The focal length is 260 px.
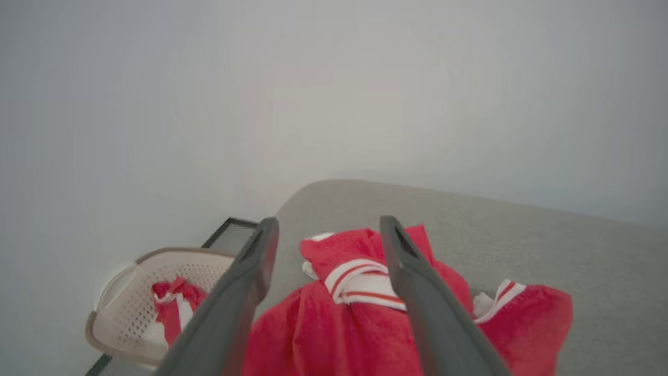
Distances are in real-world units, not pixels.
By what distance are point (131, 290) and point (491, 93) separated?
35.63 inches

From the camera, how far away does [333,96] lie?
54.7cm

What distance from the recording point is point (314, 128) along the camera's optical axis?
607 mm

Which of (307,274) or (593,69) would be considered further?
(593,69)

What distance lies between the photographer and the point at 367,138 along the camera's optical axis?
22.86 inches

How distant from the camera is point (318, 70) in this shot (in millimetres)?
522

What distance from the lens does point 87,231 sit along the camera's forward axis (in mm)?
521

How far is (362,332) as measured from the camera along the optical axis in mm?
195

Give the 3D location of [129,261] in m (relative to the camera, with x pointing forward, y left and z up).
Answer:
(0.636, 0.530, -0.163)

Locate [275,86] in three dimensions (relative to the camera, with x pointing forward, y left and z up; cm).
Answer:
(57.3, 13.6, 25.3)

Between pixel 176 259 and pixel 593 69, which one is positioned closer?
pixel 593 69

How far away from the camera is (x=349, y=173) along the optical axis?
2.143 feet

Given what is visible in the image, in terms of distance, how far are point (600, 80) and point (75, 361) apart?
1213 mm

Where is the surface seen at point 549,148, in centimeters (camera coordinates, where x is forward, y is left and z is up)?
(47.8, -40.9, 9.6)

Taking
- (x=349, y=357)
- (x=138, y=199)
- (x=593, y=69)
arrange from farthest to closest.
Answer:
(x=138, y=199) → (x=593, y=69) → (x=349, y=357)

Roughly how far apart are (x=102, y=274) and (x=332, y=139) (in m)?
0.633

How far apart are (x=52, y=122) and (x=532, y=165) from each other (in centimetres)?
90.2

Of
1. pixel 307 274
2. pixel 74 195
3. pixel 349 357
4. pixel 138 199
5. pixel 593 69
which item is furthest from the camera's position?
pixel 138 199

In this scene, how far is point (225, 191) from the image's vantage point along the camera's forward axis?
867 millimetres

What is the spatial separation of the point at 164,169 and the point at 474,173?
75.5cm

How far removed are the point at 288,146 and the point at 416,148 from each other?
0.316 meters

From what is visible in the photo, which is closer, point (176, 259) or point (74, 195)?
point (74, 195)

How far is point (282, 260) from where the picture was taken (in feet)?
1.052
